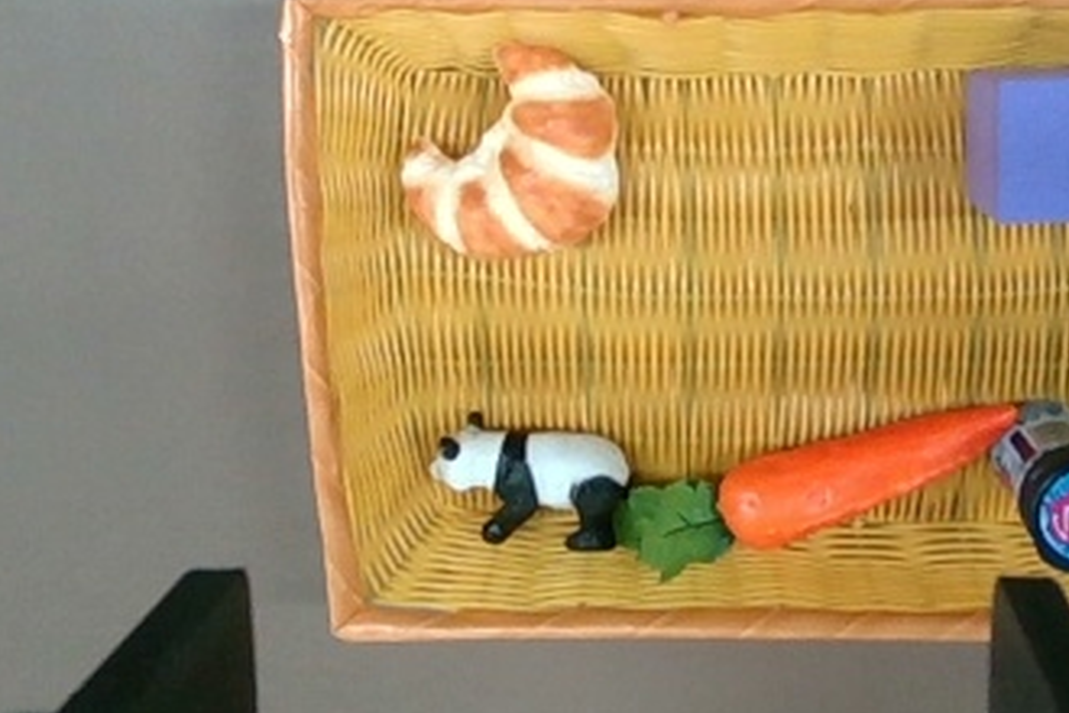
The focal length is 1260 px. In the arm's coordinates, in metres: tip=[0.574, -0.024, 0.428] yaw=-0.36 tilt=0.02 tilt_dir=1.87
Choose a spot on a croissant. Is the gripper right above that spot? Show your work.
Croissant: at (536, 186)
Spot straight below the gripper: (688, 240)
Offset right in the picture ≈ -0.064 m
Offset up in the picture ≈ 0.030 m
Picture right, in the arm's axes = (cos(yaw), sin(yaw)) = (cos(-0.36), sin(-0.36)) = (0.936, -0.352)
Picture up, in the arm's axes = (-sin(yaw), cos(yaw)) = (0.352, 0.936)
Move = offset right × picture right + offset up × picture up = -0.064 × (0.936, -0.352) + 0.030 × (0.352, 0.936) = (-0.049, 0.051) m
New position = tip + move = (0.574, -0.024) + (-0.049, 0.051) = (0.525, 0.027) m
Length of the move = √((-0.049)² + 0.051²) = 0.071 m
Lined up (within 0.02 m)? 0.071 ≥ 0.02, so no
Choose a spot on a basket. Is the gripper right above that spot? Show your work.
Basket: at (795, 277)
Spot straight below the gripper: (688, 240)
Offset right in the picture ≈ 0.049 m
Offset up in the picture ≈ -0.018 m
Picture right, in the arm's axes = (cos(yaw), sin(yaw)) = (cos(-0.36), sin(-0.36)) = (0.936, -0.352)
Picture up, in the arm's axes = (-sin(yaw), cos(yaw)) = (0.352, 0.936)
Move = offset right × picture right + offset up × picture up = 0.049 × (0.936, -0.352) + (-0.018) × (0.352, 0.936) = (0.040, -0.034) m
New position = tip + move = (0.574, -0.024) + (0.040, -0.034) = (0.614, -0.058) m
Length of the move = √(0.040² + (-0.034)²) = 0.052 m
Lined up (within 0.02 m)? 0.052 ≥ 0.02, so no
